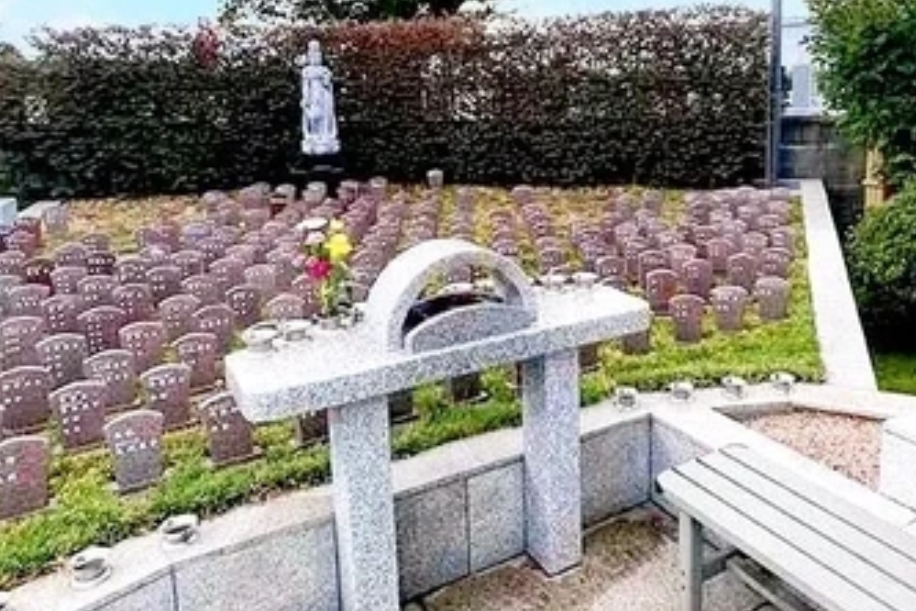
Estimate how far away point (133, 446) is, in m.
3.643
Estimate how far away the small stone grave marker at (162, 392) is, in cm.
432.0
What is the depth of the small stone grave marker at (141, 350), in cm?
507.4
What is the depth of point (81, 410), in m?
4.109
